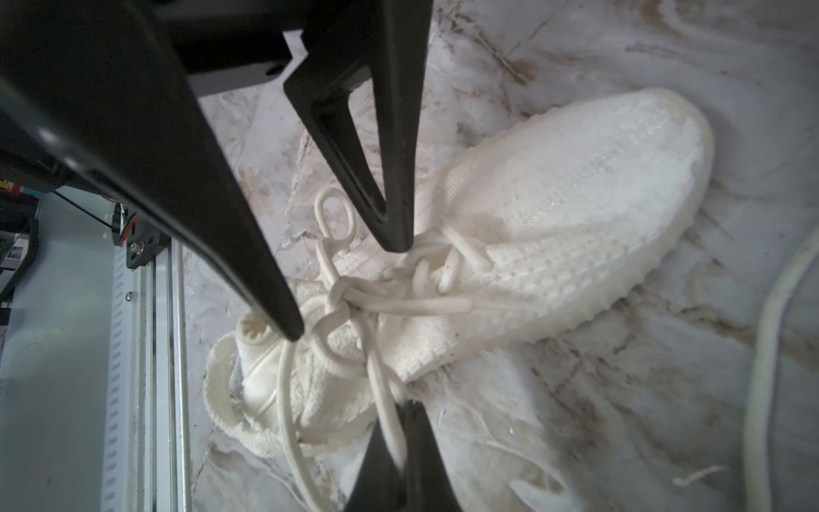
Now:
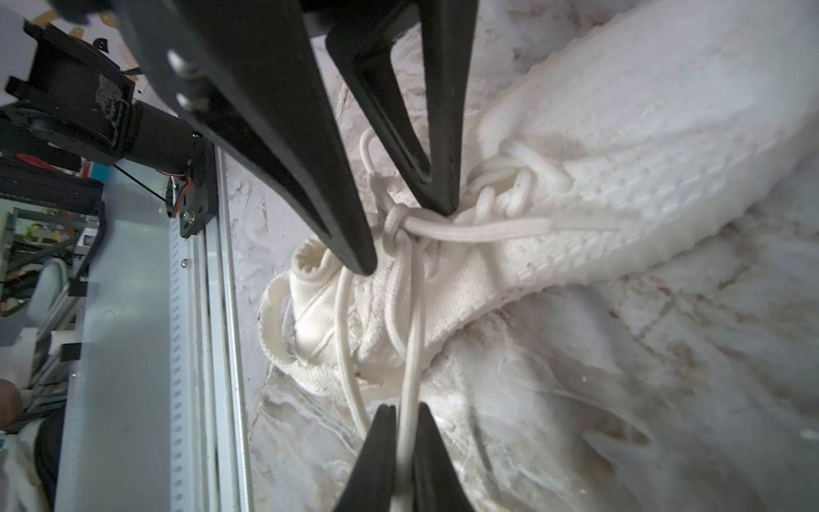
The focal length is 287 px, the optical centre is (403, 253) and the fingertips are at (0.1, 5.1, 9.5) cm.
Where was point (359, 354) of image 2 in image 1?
[301, 421]
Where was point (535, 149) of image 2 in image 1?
[463, 230]
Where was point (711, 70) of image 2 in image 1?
[598, 178]
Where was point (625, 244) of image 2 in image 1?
[537, 317]
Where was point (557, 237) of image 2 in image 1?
[479, 311]
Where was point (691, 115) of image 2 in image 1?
[585, 212]
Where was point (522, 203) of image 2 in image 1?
[451, 281]
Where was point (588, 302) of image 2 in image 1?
[515, 359]
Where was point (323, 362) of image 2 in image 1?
[267, 425]
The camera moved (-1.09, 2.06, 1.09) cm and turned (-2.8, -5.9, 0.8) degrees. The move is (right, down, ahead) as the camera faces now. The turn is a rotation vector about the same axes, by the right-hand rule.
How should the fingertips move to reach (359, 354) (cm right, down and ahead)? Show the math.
Match in image 1: (301, 421)
Lens distortion: small, but non-square pixels can throw off triangulation
Estimated depth: about 10.6 cm
Right of the camera: about -1.6 cm
Down from the camera: about 3.5 cm
Offset = (right, down, depth) - fingertips = (-1.6, 3.5, 10.6) - (0.1, 5.1, 9.5) = (-1.7, -1.6, 1.1) cm
Between the fingers? no
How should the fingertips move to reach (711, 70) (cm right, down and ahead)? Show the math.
Match in image 1: (598, 178)
Lens distortion: small
Corrected for the turn = (598, 178) rotated by (2.8, 5.9, -0.8) degrees = (647, 153)
Disparity in y = 153 - 70 = 83 px
Pixels from centre = 153 - 253 = -100 px
Depth = (focal length * move down - pixels from centre * move ahead) / disparity = (287 * 2.06 - (-100) * 1.09) / 83 = (591.22 - (-109)) / 83 = 700.22 / 83 = 8.4 cm
Right of the camera: about 9.1 cm
Down from the camera: about -5.0 cm
Offset = (right, down, depth) - fingertips = (9.1, -5.0, 8.4) - (0.1, 5.1, 9.5) = (9.0, -10.1, -1.1) cm
Between the fingers? no
